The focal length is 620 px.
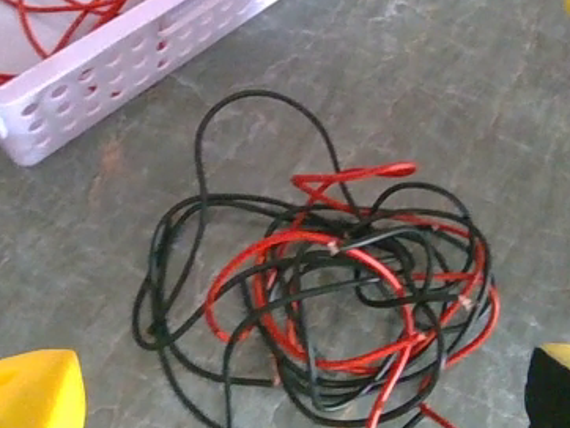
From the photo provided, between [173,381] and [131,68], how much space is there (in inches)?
5.93

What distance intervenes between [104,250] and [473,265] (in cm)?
18.2

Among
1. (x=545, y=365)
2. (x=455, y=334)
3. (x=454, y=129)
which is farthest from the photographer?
(x=454, y=129)

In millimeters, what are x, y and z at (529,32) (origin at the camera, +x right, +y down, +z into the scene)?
(163, -121, 400)

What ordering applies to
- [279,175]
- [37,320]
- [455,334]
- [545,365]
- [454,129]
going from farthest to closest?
[454,129], [279,175], [455,334], [37,320], [545,365]

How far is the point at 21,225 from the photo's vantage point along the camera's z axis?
0.304m

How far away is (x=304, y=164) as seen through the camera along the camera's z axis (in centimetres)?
33.9

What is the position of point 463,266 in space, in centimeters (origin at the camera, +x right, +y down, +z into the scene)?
(9.4, 2.7, 32.8)

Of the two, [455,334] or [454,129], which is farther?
[454,129]

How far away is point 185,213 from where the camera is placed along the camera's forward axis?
32.0cm

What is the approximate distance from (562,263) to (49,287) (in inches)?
10.46

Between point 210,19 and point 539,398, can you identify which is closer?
point 539,398

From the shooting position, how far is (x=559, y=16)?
0.410m

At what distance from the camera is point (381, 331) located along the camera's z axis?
1.021 ft

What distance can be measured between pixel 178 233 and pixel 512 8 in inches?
10.69

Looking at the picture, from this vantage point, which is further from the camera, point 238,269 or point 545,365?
point 238,269

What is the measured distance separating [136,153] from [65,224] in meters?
0.051

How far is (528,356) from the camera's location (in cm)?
31.7

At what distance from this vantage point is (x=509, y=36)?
39.7 cm

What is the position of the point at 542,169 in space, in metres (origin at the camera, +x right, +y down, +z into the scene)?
(0.151, -0.027, 0.361)

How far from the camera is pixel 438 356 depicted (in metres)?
0.286

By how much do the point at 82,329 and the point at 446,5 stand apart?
0.297 meters

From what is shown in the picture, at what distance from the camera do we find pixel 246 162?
0.335m
